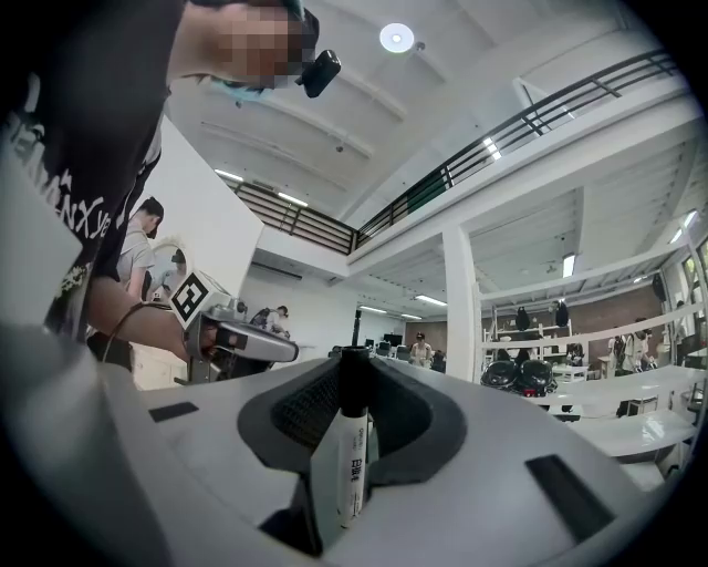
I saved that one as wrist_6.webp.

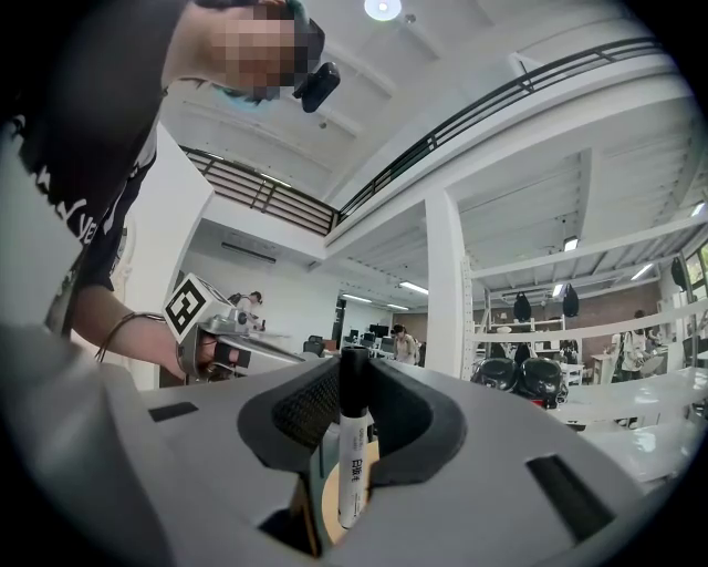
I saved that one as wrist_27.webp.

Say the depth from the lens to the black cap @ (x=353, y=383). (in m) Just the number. 0.10
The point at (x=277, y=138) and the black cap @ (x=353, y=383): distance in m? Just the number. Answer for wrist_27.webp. 6.22
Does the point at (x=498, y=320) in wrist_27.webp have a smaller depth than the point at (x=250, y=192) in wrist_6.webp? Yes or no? No.
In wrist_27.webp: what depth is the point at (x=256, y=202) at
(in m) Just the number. 2.92
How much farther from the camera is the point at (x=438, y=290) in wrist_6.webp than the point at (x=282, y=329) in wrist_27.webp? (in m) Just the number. 0.66
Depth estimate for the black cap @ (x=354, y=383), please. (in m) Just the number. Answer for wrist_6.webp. 0.10
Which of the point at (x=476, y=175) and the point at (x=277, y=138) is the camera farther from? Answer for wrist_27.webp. point at (x=277, y=138)
